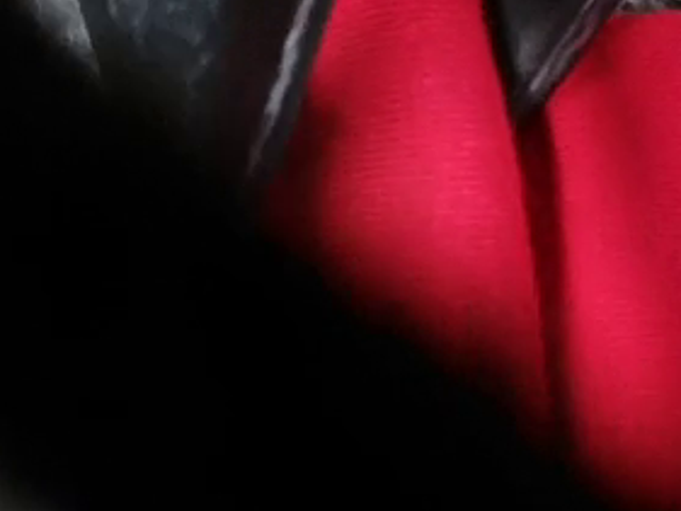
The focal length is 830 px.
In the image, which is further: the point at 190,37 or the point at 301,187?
the point at 301,187

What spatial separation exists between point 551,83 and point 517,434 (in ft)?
0.12

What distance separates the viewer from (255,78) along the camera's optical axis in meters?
0.06

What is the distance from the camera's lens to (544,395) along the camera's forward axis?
8.5cm

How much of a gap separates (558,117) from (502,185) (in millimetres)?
13

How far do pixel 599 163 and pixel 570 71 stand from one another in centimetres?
1.1

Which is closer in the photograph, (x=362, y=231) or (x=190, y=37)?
(x=190, y=37)

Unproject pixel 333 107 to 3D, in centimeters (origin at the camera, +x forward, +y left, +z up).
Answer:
(8.2, 0.1, 1.5)

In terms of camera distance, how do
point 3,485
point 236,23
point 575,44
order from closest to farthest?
point 236,23
point 575,44
point 3,485

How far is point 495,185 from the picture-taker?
8.1 cm

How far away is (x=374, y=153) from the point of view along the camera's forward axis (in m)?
0.08

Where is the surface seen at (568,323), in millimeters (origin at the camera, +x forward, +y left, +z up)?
(86, -24, -7)

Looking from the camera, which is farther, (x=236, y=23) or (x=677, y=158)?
(x=677, y=158)

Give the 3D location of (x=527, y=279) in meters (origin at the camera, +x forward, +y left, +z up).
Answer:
(0.082, -0.019, -0.002)

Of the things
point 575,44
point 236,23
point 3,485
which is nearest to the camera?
point 236,23

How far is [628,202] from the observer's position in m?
0.09

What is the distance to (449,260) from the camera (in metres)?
0.08

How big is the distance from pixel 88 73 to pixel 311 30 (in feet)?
0.21

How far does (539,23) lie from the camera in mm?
80

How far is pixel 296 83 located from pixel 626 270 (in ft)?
0.15

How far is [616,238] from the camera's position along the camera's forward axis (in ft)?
0.28

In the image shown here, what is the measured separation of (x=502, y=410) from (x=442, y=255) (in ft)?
0.06

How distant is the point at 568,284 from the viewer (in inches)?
3.41
